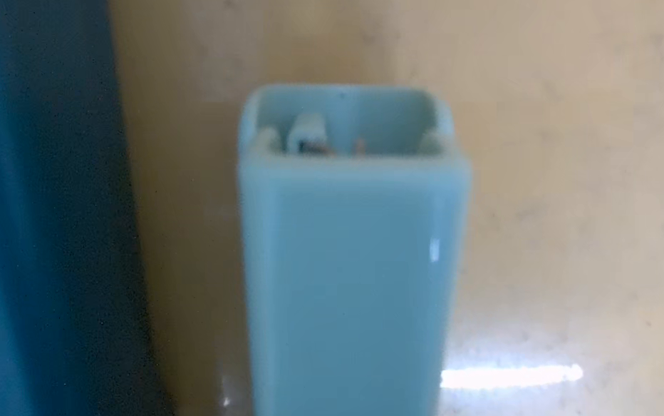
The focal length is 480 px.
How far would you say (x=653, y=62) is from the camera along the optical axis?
0.077 meters

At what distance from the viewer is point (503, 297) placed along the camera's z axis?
3.44 inches

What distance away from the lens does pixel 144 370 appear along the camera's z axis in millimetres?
78

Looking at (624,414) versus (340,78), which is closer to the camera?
(340,78)

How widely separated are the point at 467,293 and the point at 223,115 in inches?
2.02

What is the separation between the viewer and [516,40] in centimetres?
7.4

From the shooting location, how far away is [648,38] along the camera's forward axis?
0.247 feet

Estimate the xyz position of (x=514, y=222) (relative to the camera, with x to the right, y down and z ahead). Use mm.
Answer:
(32, 2, 83)

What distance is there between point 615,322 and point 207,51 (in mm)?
86

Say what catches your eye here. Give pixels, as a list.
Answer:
- mint green pliers (348, 338)

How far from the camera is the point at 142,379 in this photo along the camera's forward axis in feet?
0.252

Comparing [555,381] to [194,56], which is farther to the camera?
[555,381]

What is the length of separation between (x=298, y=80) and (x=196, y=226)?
0.093 ft

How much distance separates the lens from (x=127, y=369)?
0.234ft

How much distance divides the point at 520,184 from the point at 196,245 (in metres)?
0.056

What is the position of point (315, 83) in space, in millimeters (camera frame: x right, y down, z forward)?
(-3, -18, 75)

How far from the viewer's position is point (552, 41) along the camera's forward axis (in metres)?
0.075
